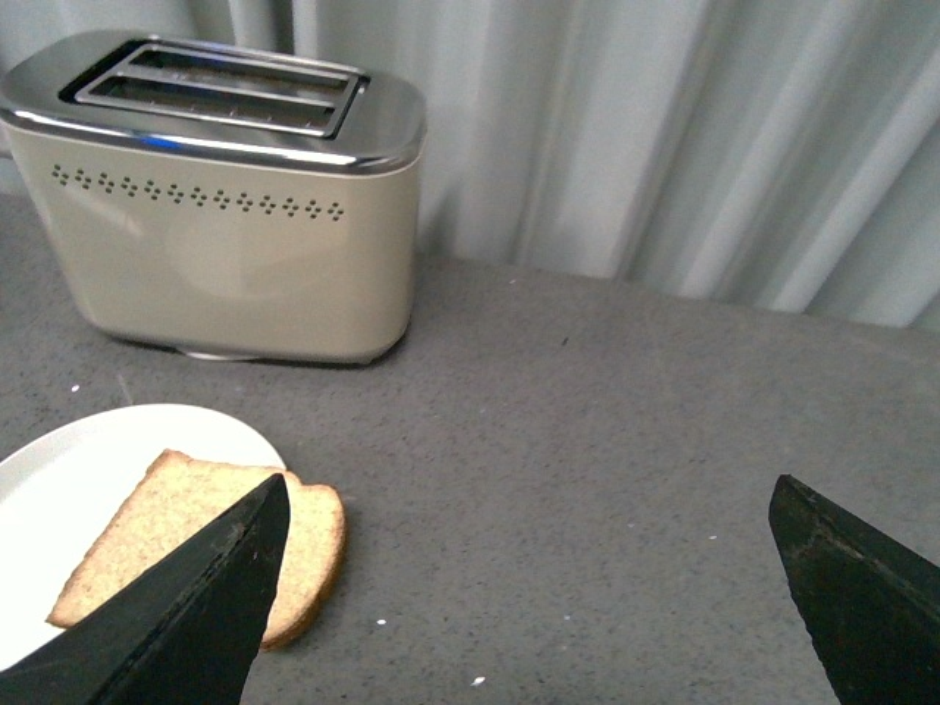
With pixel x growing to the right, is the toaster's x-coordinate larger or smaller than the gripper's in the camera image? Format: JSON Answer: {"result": "smaller"}
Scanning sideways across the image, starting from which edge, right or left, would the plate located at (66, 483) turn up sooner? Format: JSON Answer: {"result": "left"}
